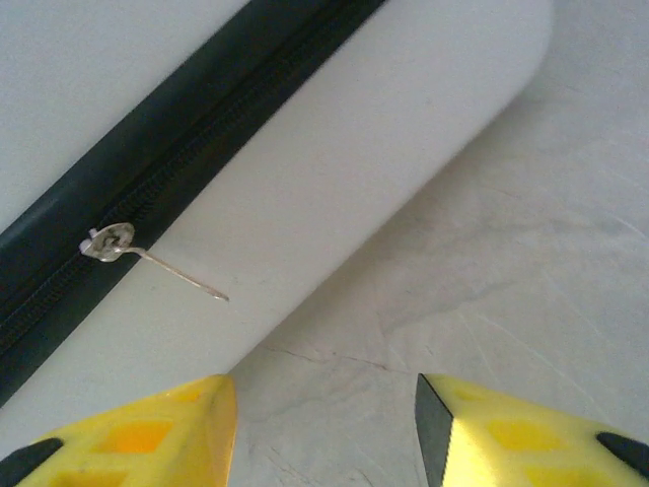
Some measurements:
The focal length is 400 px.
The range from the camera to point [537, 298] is 158 millimetres.
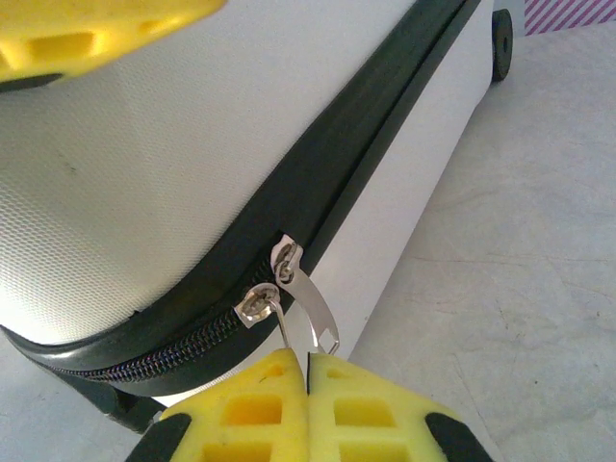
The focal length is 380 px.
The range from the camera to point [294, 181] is 120 millimetres.
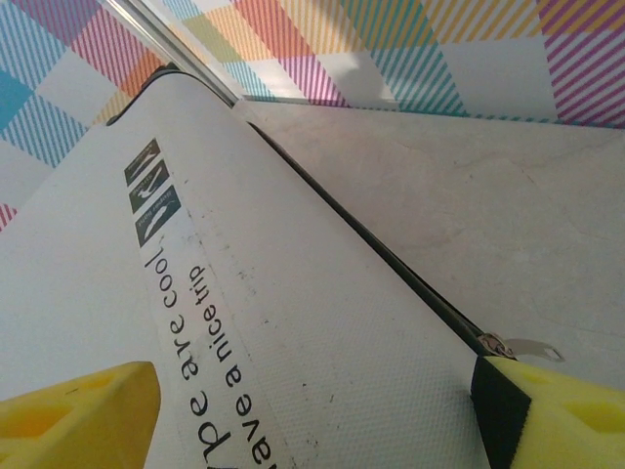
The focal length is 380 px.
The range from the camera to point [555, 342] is 248 millimetres.
